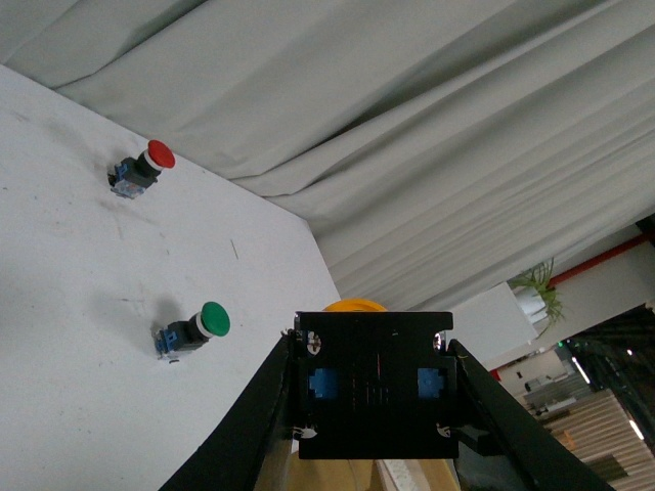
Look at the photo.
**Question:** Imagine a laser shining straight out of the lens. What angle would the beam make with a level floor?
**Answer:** Approx. 16 degrees

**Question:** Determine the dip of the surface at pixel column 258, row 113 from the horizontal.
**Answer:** Approx. 86 degrees

